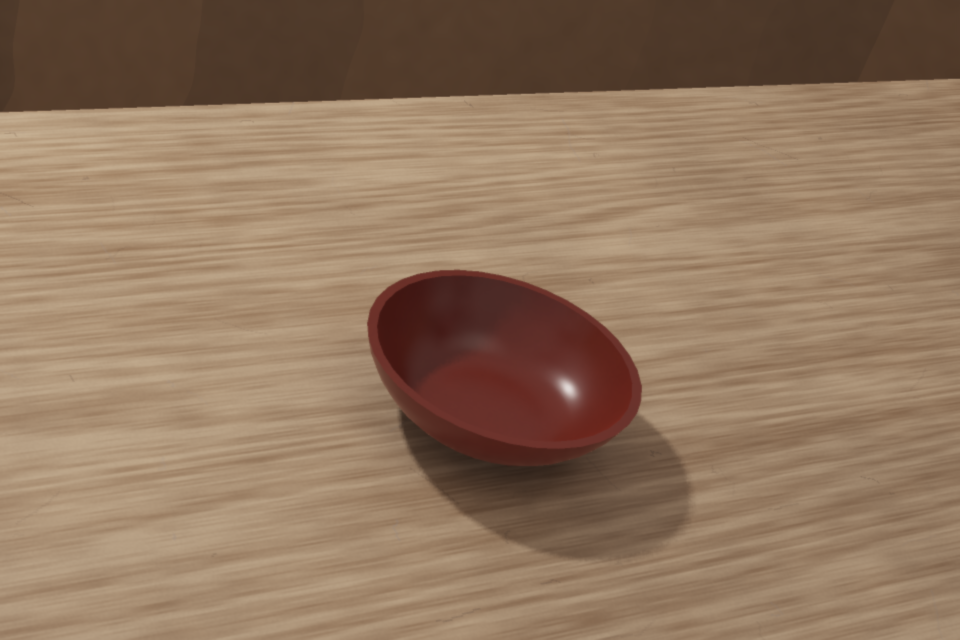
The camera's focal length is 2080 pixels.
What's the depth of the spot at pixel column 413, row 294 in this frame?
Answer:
approximately 63.1 centimetres
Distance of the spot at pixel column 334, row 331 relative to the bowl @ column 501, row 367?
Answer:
approximately 5.3 centimetres
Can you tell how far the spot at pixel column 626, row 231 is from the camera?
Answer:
approximately 73.9 centimetres
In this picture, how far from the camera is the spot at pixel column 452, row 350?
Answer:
approximately 63.9 centimetres
